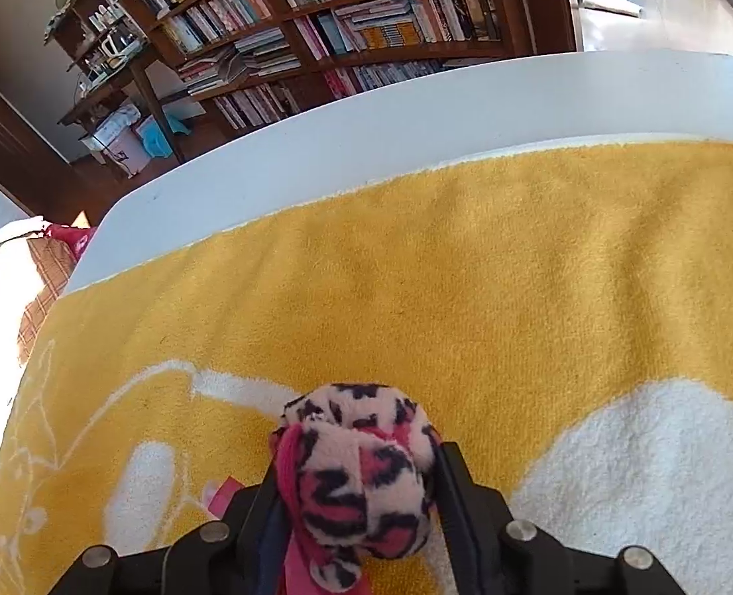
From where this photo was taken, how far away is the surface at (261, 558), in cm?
Roughly 6.9 centimetres.
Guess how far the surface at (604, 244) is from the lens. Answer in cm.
Roughly 16.3 centimetres.
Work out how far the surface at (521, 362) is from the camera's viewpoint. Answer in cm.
Roughly 15.0 centimetres.
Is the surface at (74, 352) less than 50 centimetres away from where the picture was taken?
Yep.
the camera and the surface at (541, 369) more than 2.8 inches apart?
Yep.
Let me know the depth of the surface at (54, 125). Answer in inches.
Roughly 118.3 inches.
